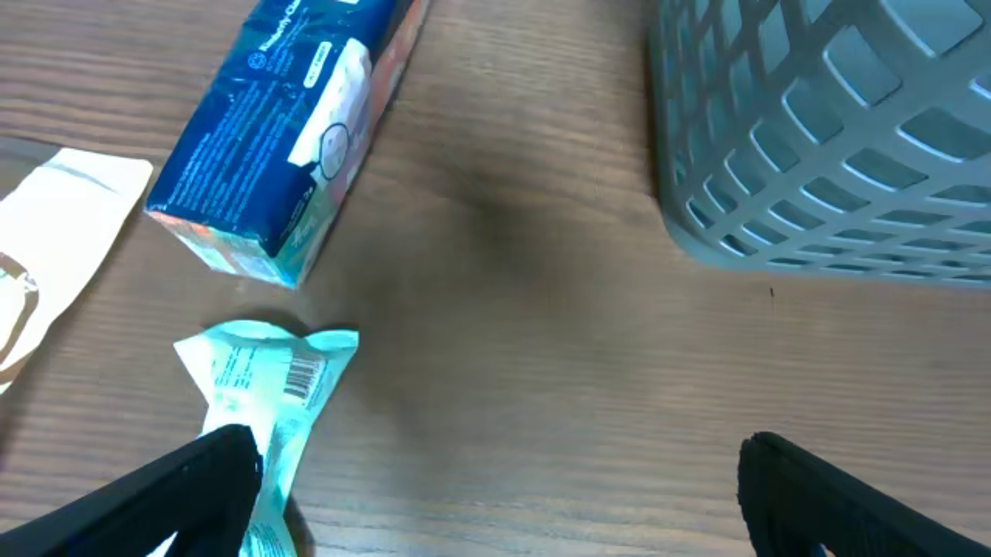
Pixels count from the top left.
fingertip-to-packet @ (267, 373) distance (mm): 159
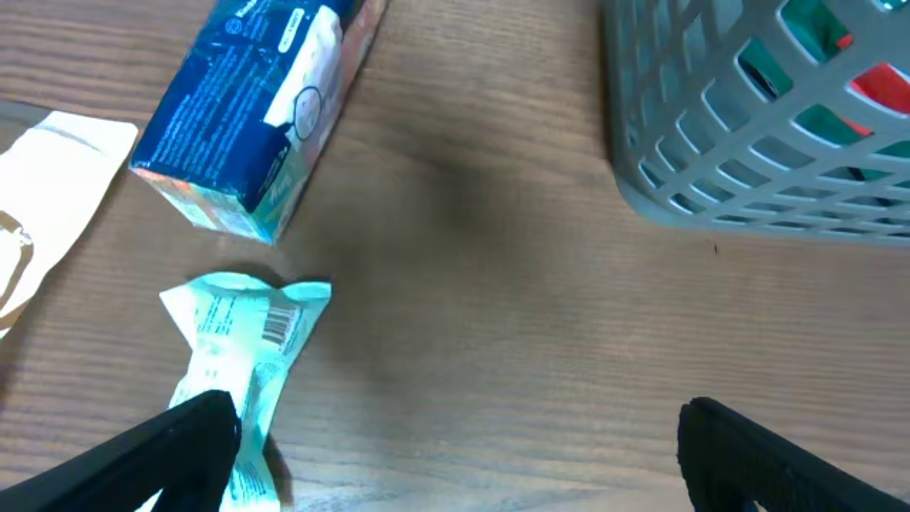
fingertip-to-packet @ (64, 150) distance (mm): 279
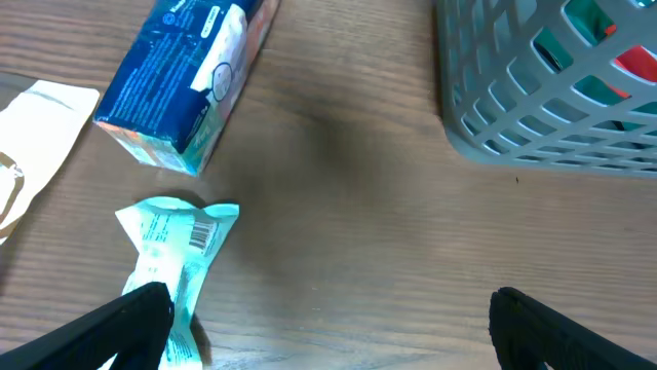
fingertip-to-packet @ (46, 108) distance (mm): 279
